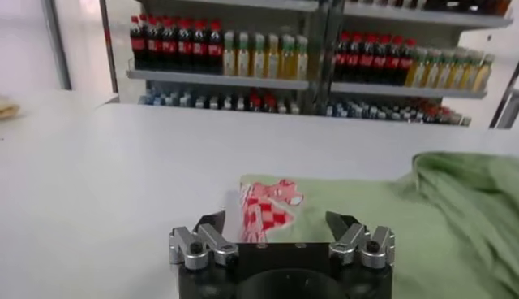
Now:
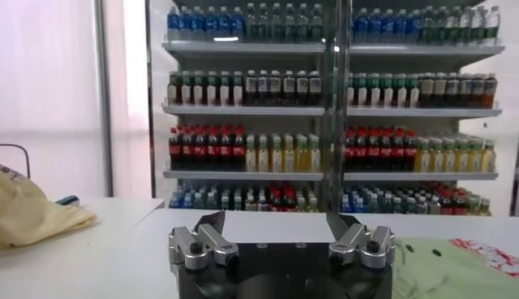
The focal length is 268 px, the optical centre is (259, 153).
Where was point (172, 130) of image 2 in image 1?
[133, 19]
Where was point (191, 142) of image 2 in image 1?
[158, 36]
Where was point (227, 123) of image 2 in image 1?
[201, 15]
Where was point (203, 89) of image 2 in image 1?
out of view
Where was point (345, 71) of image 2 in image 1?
out of view
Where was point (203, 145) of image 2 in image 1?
[172, 40]
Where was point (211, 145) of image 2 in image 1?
[182, 40]
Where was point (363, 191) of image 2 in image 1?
[348, 104]
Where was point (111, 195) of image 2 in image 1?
[72, 98]
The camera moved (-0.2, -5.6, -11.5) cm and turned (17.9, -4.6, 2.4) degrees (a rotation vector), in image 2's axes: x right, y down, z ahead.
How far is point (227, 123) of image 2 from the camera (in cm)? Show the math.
In image 1: (201, 15)
Lens distortion: small
Without the rotation = (201, 15) rotated by (-17.9, 4.6, -2.4) degrees = (224, 112)
Shift in y = 112 - 123 = -11 px
Pixels from centre = 112 - 153 = -41 px
Depth = (focal length × move down - pixels from centre × move ahead) / shift = (268 × (-5.6) - (-41) × (-11.5)) / (-11) = (-1500.8 - 471.5) / (-11) = -1972.3 / (-11) = 179.3 cm
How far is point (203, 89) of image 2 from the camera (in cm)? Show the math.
In image 1: out of view, so can't triangulate
Depth ≈ 151.0 cm
